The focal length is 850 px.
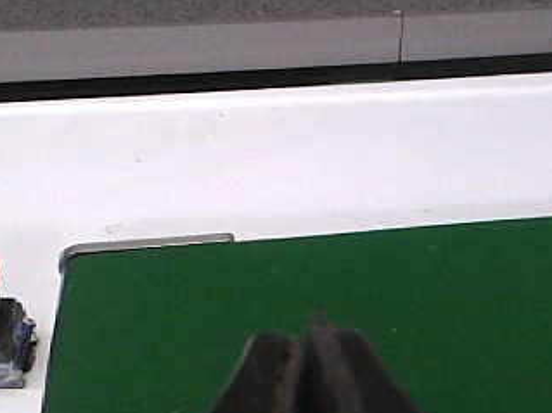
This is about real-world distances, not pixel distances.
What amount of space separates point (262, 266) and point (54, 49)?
251 millimetres

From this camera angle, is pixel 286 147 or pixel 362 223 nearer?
pixel 362 223

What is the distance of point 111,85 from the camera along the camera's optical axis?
57.1 cm

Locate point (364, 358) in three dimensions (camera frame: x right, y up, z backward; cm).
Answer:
(1.0, -1.7, -9.6)

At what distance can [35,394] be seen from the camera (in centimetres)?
42.0

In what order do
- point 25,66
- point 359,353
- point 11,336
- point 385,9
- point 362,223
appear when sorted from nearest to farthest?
point 359,353 < point 11,336 < point 362,223 < point 385,9 < point 25,66

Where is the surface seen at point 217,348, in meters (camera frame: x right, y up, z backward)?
(-0.024, -0.059, -0.353)

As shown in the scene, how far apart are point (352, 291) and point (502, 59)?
26.6 cm

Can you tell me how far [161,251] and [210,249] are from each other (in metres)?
0.022

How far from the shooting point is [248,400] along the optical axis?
0.087m

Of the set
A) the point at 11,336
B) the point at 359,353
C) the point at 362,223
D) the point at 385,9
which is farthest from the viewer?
the point at 385,9

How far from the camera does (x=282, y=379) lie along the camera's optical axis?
0.092 meters

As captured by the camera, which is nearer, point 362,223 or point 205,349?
point 205,349

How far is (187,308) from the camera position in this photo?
36.7 centimetres

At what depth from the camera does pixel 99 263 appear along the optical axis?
38.5 centimetres

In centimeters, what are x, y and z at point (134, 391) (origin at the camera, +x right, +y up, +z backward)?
(-5.6, -7.4, -34.2)

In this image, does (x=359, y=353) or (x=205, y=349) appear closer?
(x=359, y=353)

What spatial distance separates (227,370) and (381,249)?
0.090 metres

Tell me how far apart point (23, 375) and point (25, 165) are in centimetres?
15.5

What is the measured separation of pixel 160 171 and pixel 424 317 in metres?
0.221

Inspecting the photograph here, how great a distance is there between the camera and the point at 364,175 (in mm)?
509

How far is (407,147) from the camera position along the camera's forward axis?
0.523m

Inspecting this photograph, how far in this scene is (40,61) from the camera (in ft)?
1.822
